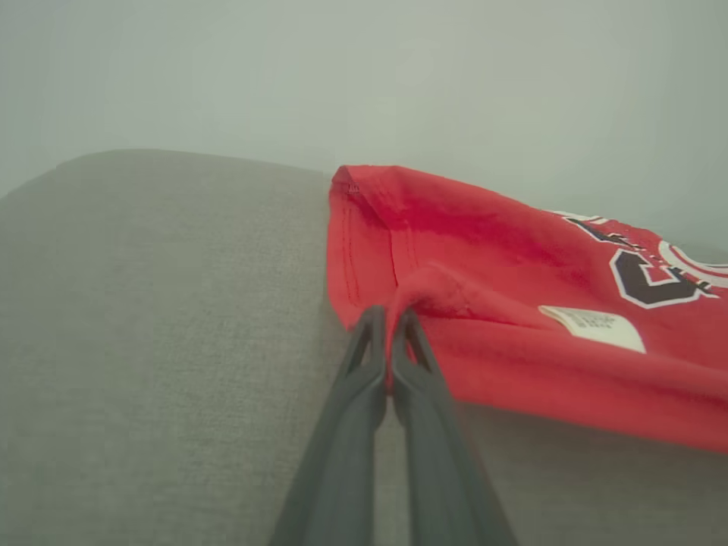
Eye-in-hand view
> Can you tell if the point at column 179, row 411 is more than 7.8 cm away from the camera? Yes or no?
Yes.
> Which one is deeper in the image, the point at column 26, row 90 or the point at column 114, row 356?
The point at column 26, row 90.
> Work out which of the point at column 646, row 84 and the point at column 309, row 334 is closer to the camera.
The point at column 309, row 334.
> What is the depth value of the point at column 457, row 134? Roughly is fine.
~55 cm.
